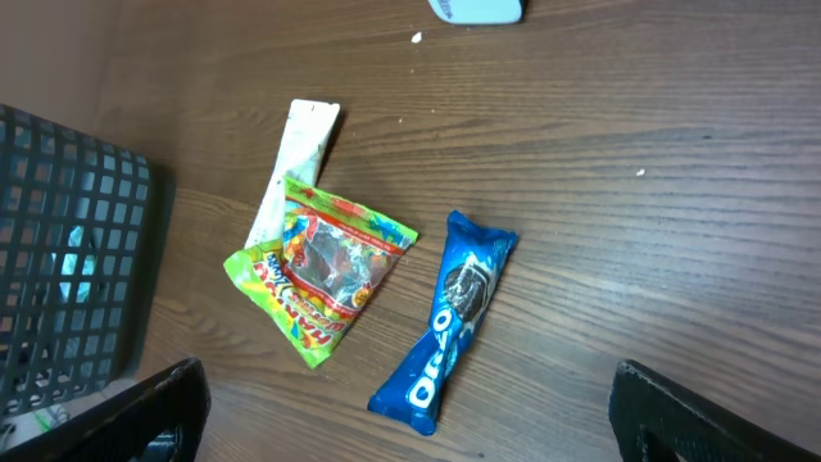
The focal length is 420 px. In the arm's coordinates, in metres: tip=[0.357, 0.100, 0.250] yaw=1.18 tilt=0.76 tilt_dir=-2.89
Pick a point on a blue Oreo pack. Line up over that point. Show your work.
Blue Oreo pack: at (406, 398)
Where the gripper would land: (577, 321)
Offset right in the picture: about -0.127 m
Offset up in the picture: about -0.064 m
Picture right, in the arm's axes = (cos(yaw), sin(yaw)) = (cos(1.18), sin(1.18)) = (0.381, 0.925)
Picture up, in the arm's axes = (-sin(yaw), cos(yaw)) = (-0.925, 0.381)
Move = offset right * picture right + offset up * picture up = -0.127 * (0.381, 0.925) + (-0.064) * (-0.925, 0.381) = (0.011, -0.142) m
Goal = tip + move = (0.357, 0.100) + (0.011, -0.142) = (0.368, -0.042) m
Distance to move = sqrt(0.011^2 + (-0.142)^2) = 0.142 m
Lined up already (within 0.02 m)? 0.142 >= 0.02, so no
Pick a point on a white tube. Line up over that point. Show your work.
White tube: at (312, 116)
Where the gripper would land: (577, 321)
Offset right in the picture: about -0.271 m
Offset up in the picture: about 0.220 m
Picture right, in the arm's axes = (cos(yaw), sin(yaw)) = (cos(1.18), sin(1.18)) = (0.381, 0.925)
Picture up, in the arm's axes = (-sin(yaw), cos(yaw)) = (-0.925, 0.381)
Move = offset right * picture right + offset up * picture up = -0.271 * (0.381, 0.925) + 0.220 * (-0.925, 0.381) = (-0.307, -0.167) m
Goal = tip + move = (0.357, 0.100) + (-0.307, -0.167) = (0.050, -0.067) m
Distance to move = sqrt((-0.307)^2 + (-0.167)^2) = 0.349 m
Lined up already (within 0.02 m)? 0.349 >= 0.02, so no
